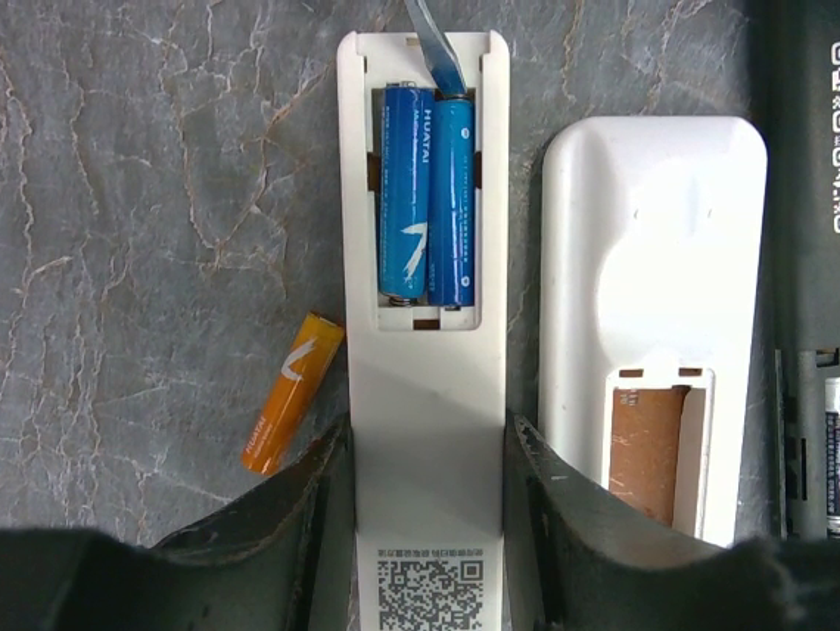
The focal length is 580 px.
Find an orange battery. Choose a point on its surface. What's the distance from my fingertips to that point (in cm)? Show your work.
Where the fingertips would meet: pixel (431, 431), depth ≈ 14.9 cm
Orange battery: pixel (319, 339), depth ≈ 13.8 cm
Ahead = object depth − fingertip depth = 13.8 − 14.9 = -1.1 cm
Right of the fingertips ≈ -2.7 cm
Down from the fingertips ≈ -2.3 cm
Straight-line distance = √(ahead² + right² + down²) = √((-1.1)² + (-2.7)² + (-2.3)²) = 3.7 cm
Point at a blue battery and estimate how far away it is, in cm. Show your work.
Pixel: (407, 103)
Edges: (399, 304), (409, 86)
Span in the image = √((409 − 399)² + (304 − 86)²) = 218 px
Physical span ≈ 4.4 cm
Depth = focal length × physical span / span in the image = 580 × 4.4 / 218 = 11.7 cm
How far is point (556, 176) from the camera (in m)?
0.126
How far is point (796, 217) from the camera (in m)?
0.132
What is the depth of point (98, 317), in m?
0.145
